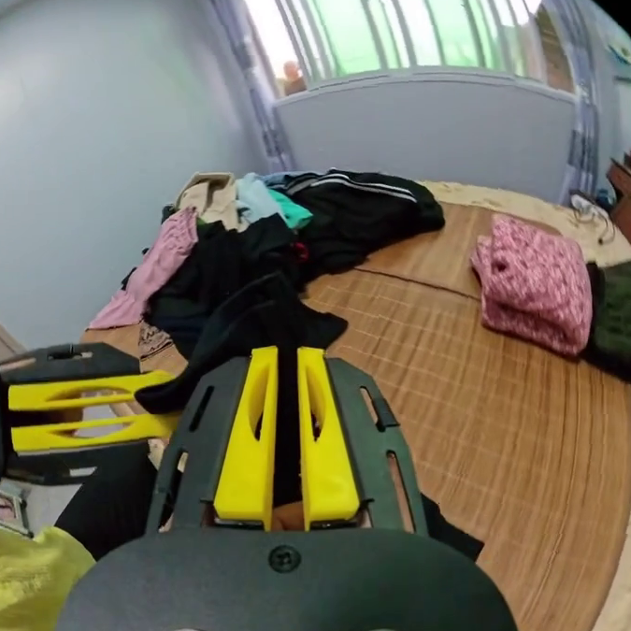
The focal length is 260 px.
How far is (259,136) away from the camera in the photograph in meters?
2.392

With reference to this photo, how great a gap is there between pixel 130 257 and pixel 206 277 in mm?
1341

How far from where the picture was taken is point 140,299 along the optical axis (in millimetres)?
1045

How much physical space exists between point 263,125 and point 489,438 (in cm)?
303.8

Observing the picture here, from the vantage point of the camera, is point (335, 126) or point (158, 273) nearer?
point (158, 273)

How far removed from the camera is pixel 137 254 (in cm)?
170.5

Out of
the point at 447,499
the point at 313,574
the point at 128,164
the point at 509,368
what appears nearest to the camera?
the point at 313,574

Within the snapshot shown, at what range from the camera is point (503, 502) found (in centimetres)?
37.2

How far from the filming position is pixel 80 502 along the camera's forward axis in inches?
18.33

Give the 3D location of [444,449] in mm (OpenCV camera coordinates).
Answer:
(297, 282, 496)

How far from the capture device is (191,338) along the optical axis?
0.898 metres

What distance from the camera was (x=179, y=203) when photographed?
39.34 inches

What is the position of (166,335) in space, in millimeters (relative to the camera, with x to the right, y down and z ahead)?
(-657, 70, 1040)

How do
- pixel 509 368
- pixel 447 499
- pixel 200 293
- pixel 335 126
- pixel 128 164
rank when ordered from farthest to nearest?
pixel 335 126
pixel 128 164
pixel 200 293
pixel 509 368
pixel 447 499

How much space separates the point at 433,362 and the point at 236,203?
2.995ft

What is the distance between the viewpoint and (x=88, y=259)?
4.700 ft

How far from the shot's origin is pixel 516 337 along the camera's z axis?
659 millimetres

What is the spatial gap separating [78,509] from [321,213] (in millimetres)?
1390

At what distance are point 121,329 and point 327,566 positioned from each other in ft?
5.219

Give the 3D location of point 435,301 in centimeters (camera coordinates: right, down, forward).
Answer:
(39.3, -5.5, 82.3)

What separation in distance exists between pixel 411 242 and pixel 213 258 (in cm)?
80.8

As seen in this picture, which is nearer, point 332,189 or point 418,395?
point 418,395

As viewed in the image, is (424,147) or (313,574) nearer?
(313,574)
